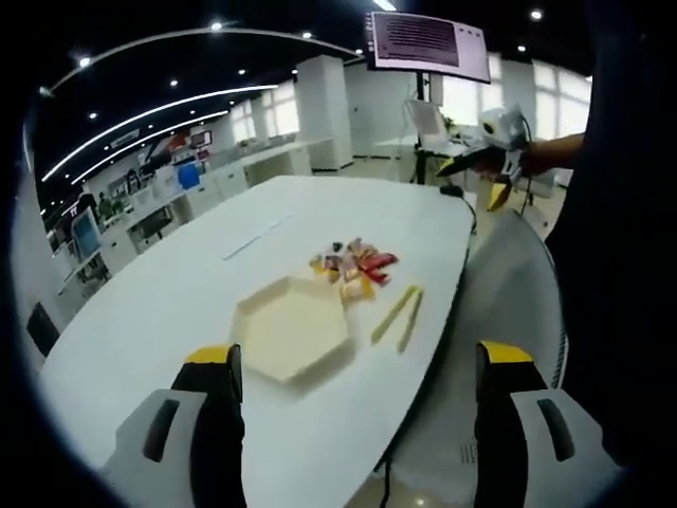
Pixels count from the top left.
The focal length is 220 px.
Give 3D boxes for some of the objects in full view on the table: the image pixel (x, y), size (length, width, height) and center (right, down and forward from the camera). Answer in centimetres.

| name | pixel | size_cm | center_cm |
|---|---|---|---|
| beige hexagonal tray | [289, 325] | [20.7, 18.4, 2.4] | [-9.0, 11.9, 37.1] |

